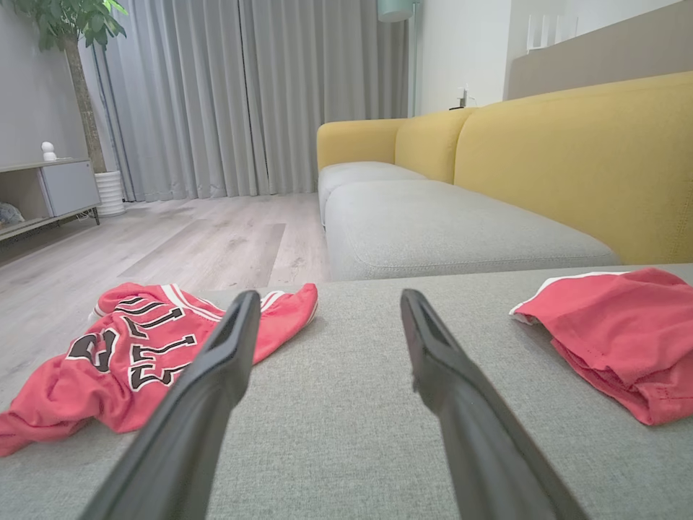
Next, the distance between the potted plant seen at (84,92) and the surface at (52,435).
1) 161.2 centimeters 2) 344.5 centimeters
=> 2
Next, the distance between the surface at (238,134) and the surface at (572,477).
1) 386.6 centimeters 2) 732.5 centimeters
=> 1
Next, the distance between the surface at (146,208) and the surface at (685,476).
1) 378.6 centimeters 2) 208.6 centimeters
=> 1
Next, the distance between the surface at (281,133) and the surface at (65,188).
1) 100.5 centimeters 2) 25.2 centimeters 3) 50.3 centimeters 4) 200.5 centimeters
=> 4
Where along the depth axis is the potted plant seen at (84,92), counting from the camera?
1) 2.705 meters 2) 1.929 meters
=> 1
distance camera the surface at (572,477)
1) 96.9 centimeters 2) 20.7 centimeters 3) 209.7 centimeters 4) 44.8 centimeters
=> 2
